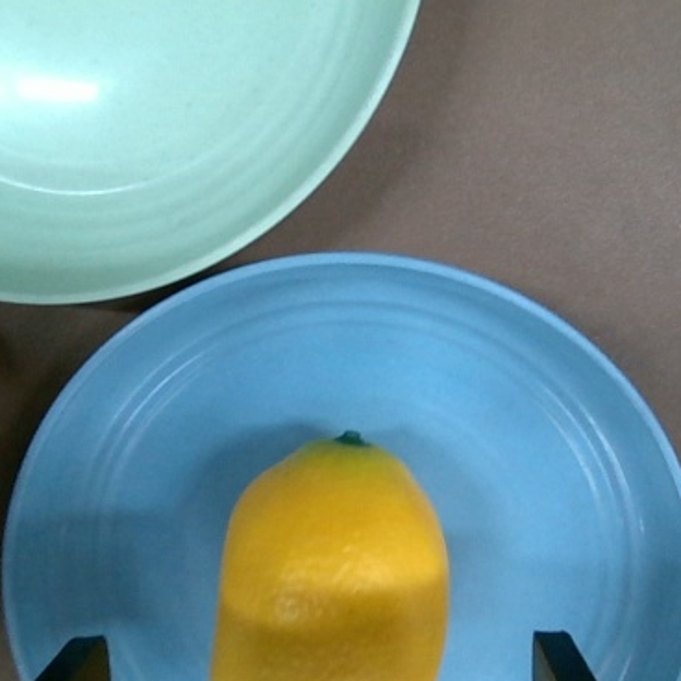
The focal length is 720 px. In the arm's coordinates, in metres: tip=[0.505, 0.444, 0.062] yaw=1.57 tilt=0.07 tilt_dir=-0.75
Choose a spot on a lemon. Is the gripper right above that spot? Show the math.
Lemon: at (334, 606)
Spot straight below the gripper: (322, 646)
Offset right in the image ≈ 0.002 m
Offset up in the image ≈ 0.010 m
Image right, in the arm's axes = (cos(yaw), sin(yaw)) = (cos(1.57), sin(1.57)) = (0.001, 1.000)
Image up, in the arm's axes = (-sin(yaw), cos(yaw)) = (-1.000, 0.001)
Move = offset right · image right + offset up · image up = 0.002 · (0.001, 1.000) + 0.010 · (-1.000, 0.001) = (-0.010, 0.002) m
Goal = tip + move = (0.505, 0.444) + (-0.010, 0.002) = (0.495, 0.446) m
Length of the move = √((-0.010)² + 0.002²) = 0.010 m
Lined up (within 0.02 m)? 0.010 < 0.02, so yes
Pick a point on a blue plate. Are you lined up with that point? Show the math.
Blue plate: at (543, 461)
Spot straight below the gripper: (322, 646)
Offset right in the image ≈ 0.060 m
Offset up in the image ≈ 0.028 m
Image right, in the arm's axes = (cos(yaw), sin(yaw)) = (cos(1.57), sin(1.57)) = (0.001, 1.000)
Image up, in the arm's axes = (-sin(yaw), cos(yaw)) = (-1.000, 0.001)
Move = offset right · image right + offset up · image up = 0.060 · (0.001, 1.000) + 0.028 · (-1.000, 0.001) = (-0.028, 0.060) m
Goal = tip + move = (0.505, 0.444) + (-0.028, 0.060) = (0.477, 0.504) m
Length of the move = √((-0.028)² + 0.060²) = 0.066 m
Lined up (within 0.02 m)? 0.066 ≥ 0.02, so no
